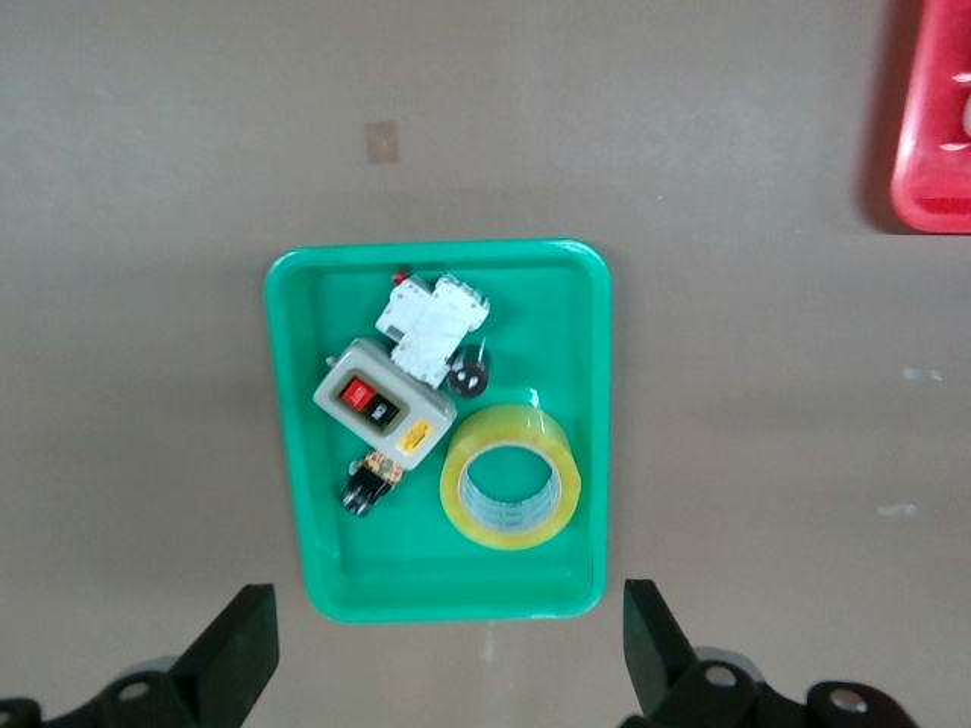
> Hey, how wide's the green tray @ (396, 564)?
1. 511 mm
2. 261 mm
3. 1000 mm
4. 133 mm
2
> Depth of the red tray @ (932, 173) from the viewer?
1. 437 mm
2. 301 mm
1
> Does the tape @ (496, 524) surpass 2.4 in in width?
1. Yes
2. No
1
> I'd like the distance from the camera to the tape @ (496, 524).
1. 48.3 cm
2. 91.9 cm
1
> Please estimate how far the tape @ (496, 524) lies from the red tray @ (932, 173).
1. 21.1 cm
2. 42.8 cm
2
